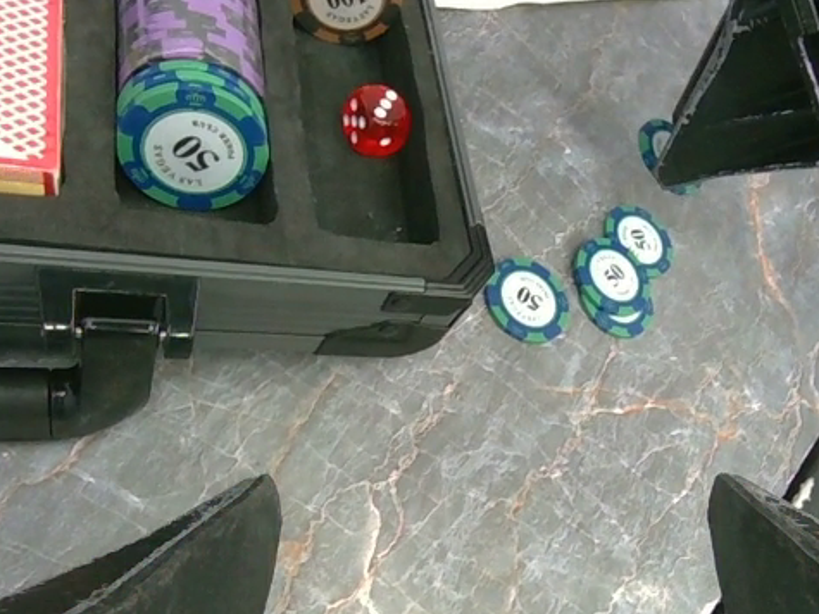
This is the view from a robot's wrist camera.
Operator: Tell which is farther away: the red die or the black case.
Robot: The red die
Operator: Kindly provide the distance between the black case at (11, 300) and the red die at (376, 111).
Robot: 13 centimetres
Operator: Can you tell whether the red die is broader than 1 centimetre?
Robot: Yes
